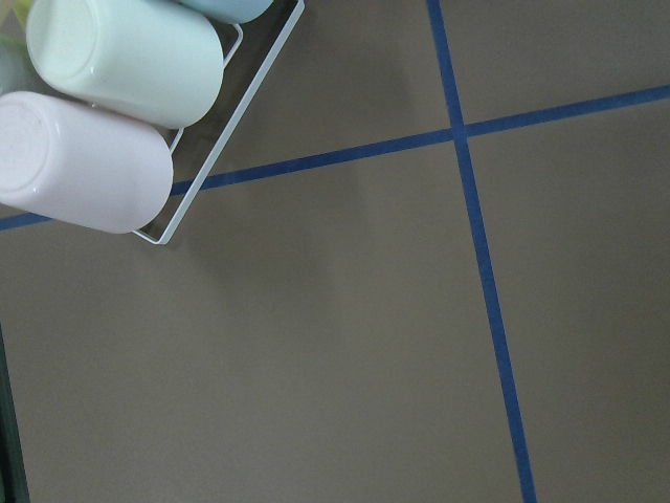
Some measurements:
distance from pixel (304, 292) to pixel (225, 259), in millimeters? about 69 millimeters
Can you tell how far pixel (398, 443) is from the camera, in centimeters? about 37.5 centimeters
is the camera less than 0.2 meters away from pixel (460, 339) no
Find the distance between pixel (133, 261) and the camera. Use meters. about 0.396 meters
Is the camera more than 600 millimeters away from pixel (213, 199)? no
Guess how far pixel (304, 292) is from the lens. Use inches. about 15.1 inches
